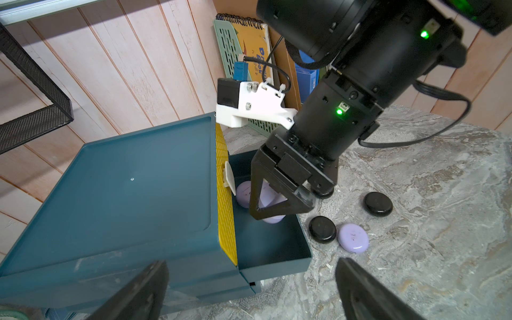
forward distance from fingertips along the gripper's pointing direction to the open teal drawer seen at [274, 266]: 0.070 m
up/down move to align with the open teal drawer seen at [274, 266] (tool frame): down by 0.101 m
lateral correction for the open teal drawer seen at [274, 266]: right
